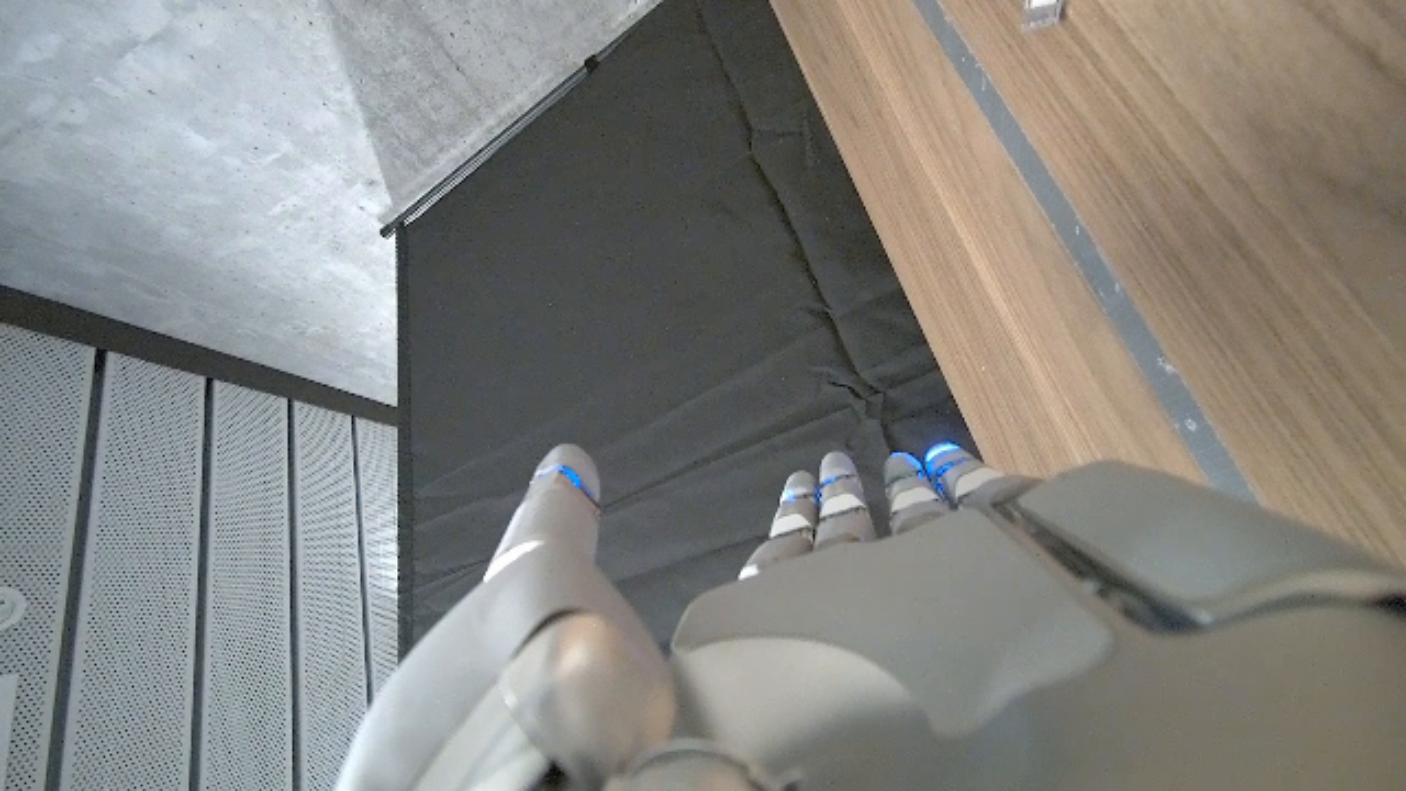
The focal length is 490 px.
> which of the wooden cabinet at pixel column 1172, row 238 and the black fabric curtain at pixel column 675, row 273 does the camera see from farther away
black fabric curtain
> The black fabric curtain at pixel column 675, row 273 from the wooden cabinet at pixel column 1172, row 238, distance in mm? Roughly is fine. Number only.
620
